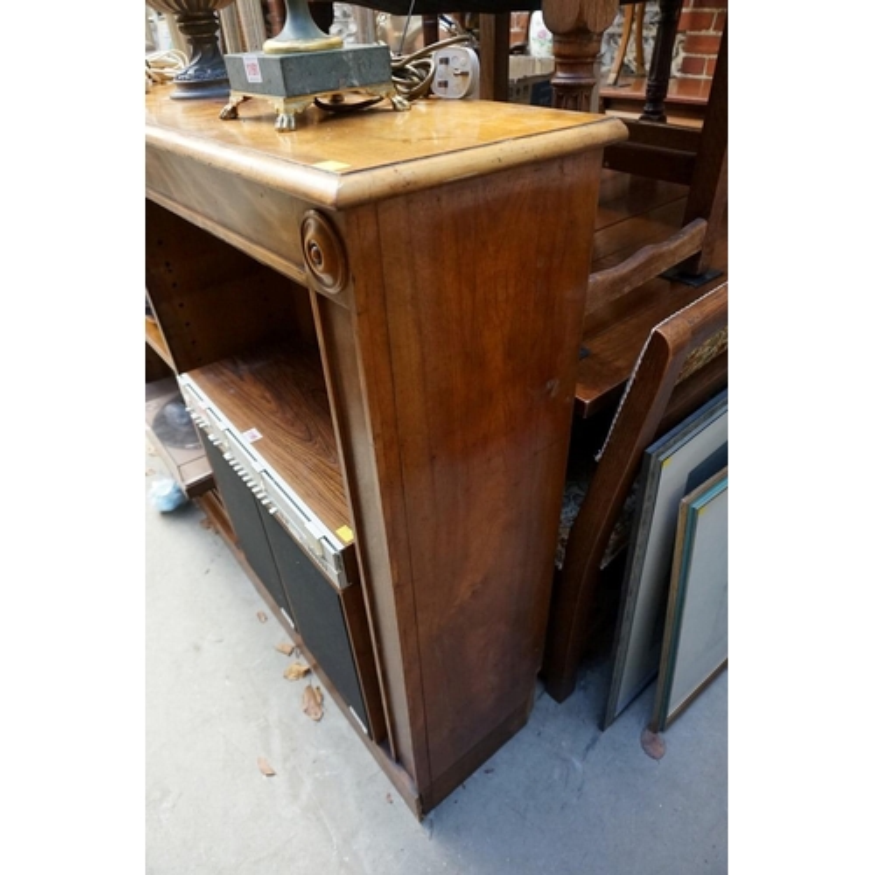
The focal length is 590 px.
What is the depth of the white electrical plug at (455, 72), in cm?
74.8
